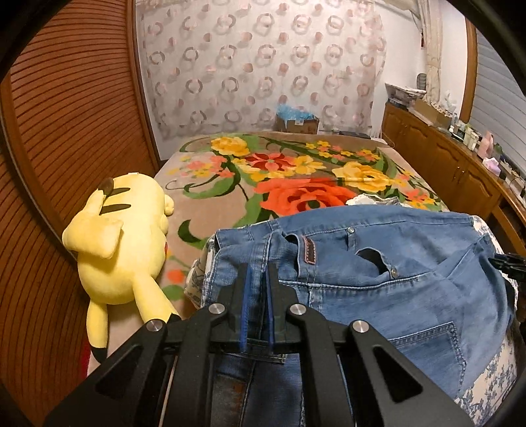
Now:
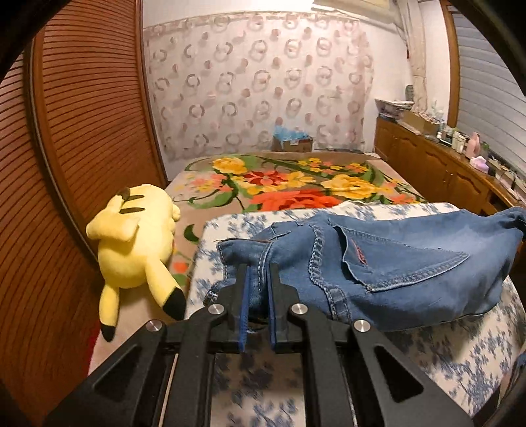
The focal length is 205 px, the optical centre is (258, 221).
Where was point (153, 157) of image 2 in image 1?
[143, 137]
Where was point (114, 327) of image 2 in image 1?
[105, 348]
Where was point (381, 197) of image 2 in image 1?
[396, 191]
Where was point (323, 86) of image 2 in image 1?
[332, 65]
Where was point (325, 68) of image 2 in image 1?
[335, 47]
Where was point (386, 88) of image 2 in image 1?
[397, 73]
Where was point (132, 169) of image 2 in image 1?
[119, 153]
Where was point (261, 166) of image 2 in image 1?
[265, 147]
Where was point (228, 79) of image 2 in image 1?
[229, 53]
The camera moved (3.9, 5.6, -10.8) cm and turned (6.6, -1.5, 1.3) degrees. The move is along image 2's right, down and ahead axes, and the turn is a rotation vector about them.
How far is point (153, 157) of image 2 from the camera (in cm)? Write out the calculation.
Same point in image 1: (143, 137)
Lens distortion: too large to triangulate
Depth ≈ 97.9 cm
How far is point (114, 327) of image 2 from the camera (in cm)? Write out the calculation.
Same point in image 1: (105, 348)
Lens distortion: too large to triangulate
Depth ≈ 38.2 cm
